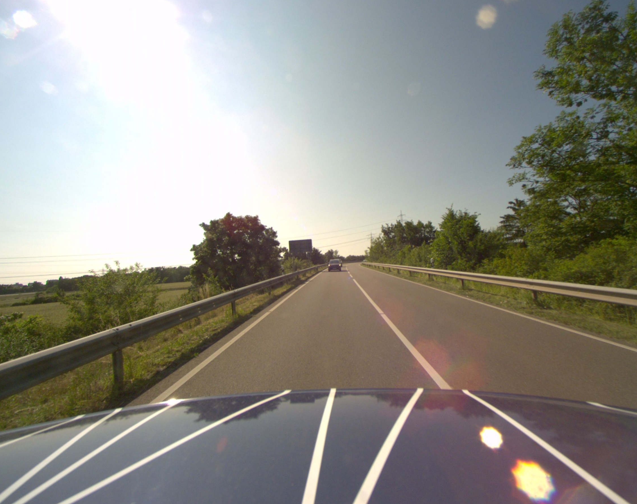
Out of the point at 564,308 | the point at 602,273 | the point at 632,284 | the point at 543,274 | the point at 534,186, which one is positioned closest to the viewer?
the point at 632,284

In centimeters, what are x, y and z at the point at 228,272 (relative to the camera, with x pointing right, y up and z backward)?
(-716, -171, -2108)

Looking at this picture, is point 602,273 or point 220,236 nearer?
point 602,273

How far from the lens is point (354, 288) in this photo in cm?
1389

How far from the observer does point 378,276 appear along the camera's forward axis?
21.7 meters

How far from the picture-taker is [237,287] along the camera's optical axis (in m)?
21.3

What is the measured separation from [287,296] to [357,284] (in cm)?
544

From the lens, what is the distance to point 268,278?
27.7m

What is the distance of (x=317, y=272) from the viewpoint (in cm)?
3046

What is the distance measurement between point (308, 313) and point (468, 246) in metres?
12.6

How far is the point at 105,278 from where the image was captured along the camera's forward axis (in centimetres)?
1092

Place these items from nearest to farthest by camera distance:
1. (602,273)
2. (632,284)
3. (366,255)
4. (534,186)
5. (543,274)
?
1. (632,284)
2. (602,273)
3. (534,186)
4. (543,274)
5. (366,255)

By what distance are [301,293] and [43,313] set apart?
159 ft

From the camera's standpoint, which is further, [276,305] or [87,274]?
[87,274]

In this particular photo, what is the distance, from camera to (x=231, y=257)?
20672 mm

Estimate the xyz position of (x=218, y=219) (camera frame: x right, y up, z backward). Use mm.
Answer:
(-8238, 2642, -22029)

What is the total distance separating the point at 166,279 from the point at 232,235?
715 centimetres

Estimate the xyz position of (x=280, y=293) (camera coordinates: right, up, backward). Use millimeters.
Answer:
(-1867, -2108, -13052)

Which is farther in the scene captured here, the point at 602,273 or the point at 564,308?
the point at 564,308

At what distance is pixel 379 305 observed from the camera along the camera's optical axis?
8712 mm

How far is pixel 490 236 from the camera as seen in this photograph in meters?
15.7

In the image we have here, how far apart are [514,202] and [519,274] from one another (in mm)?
30788

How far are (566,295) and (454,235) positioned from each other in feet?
40.3
